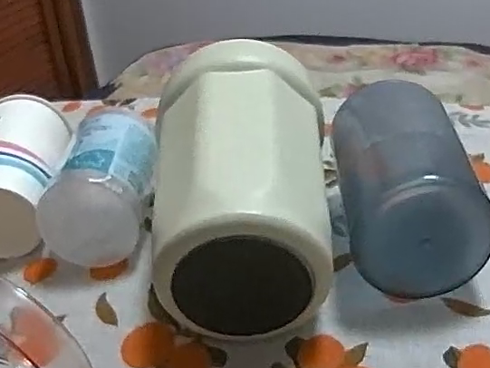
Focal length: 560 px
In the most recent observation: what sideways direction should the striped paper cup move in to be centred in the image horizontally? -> right
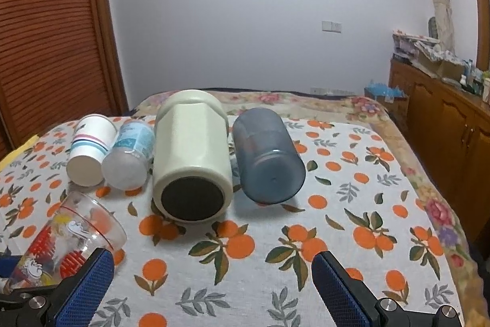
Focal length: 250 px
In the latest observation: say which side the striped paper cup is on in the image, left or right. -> left
